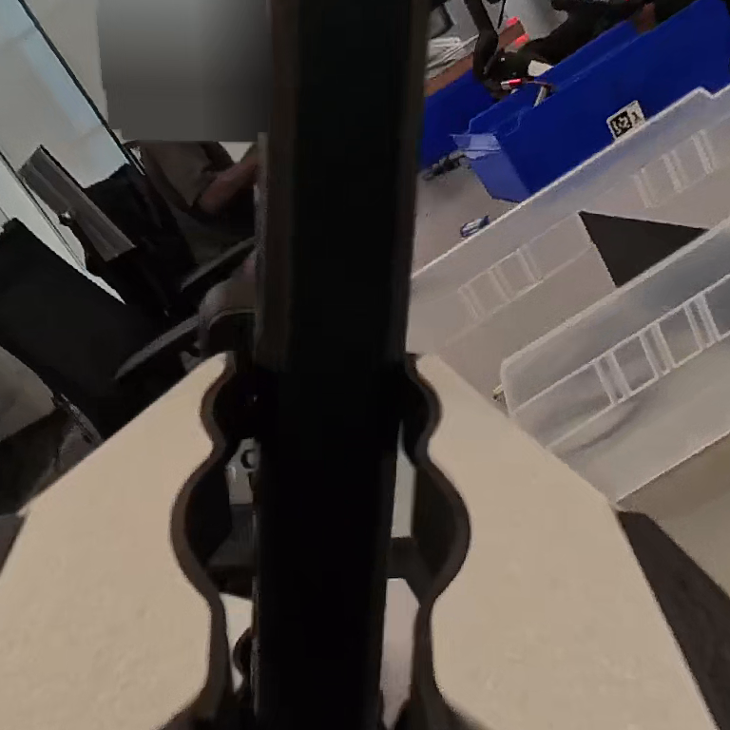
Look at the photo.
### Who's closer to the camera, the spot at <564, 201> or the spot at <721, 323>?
spot at <721, 323>

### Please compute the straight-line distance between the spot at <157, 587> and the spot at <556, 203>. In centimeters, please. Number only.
49.9

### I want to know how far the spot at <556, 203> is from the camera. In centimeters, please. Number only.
53.8

